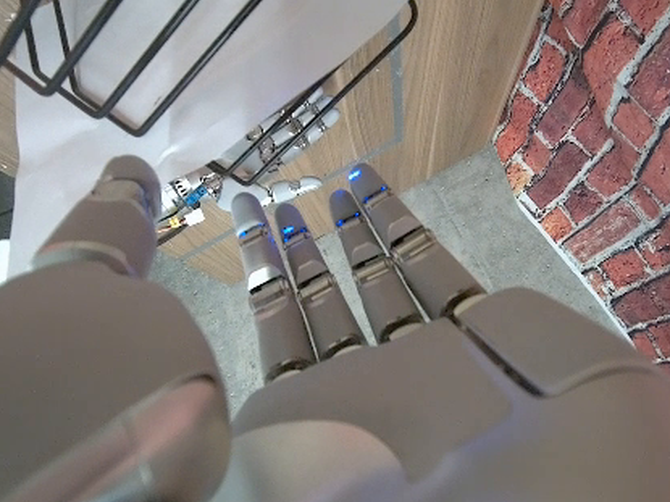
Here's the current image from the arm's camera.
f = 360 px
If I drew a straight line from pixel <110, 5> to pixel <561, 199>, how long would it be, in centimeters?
80.0 cm

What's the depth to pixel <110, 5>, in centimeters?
13.2 cm

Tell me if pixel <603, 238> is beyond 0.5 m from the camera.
Yes

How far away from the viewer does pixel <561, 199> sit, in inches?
28.3 in

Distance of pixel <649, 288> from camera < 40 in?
Yes

